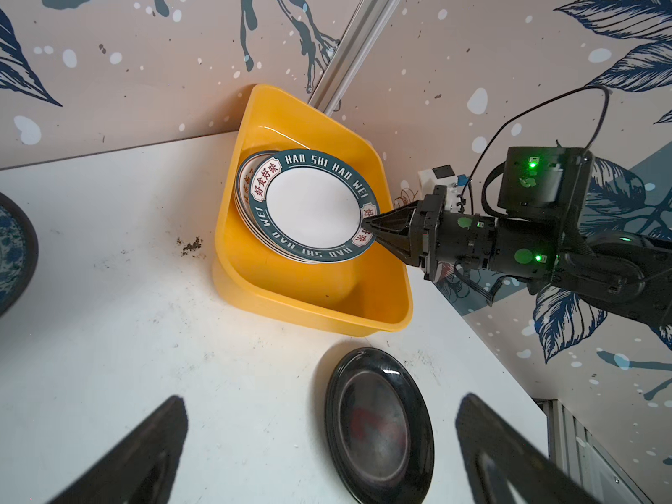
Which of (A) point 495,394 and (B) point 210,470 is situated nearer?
(B) point 210,470

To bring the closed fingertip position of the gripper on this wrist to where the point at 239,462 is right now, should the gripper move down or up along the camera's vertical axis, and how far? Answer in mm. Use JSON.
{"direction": "down", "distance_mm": 117}

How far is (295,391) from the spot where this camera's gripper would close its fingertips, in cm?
22.2

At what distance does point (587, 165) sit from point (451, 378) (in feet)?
1.034

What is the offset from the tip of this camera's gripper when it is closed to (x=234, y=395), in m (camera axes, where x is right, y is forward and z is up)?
(-0.089, 0.166, -0.076)

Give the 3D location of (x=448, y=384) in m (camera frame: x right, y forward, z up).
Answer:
(0.165, 0.432, -0.183)

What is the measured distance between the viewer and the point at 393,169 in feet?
1.865

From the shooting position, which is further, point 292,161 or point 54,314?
point 292,161

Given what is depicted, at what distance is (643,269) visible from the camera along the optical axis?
9.17 inches

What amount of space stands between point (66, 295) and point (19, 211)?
74 mm

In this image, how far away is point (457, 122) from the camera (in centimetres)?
47.6

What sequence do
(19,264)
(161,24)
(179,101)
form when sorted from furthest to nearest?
1. (179,101)
2. (161,24)
3. (19,264)

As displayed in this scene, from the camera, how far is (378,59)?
19.94 inches

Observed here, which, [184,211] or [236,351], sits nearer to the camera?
[236,351]

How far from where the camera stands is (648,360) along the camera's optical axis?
475 mm

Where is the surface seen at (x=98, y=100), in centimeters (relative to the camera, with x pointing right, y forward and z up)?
(-24.9, 28.1, 14.9)

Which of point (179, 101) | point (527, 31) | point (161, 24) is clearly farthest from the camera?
point (527, 31)

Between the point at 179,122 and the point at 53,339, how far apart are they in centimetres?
28.5

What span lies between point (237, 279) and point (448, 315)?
1.348ft

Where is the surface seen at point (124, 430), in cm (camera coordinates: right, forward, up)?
(-15.9, 20.7, -12.5)

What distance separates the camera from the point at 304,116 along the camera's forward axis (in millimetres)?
476

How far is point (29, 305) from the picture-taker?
0.208 metres

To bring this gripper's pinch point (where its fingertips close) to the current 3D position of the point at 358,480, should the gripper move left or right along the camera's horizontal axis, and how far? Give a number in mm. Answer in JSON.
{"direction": "right", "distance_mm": 26}

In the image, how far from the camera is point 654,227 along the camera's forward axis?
0.404 meters

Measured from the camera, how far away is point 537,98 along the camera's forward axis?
41.1 cm

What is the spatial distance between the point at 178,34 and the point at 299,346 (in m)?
0.348

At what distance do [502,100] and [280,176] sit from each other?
34.8 centimetres
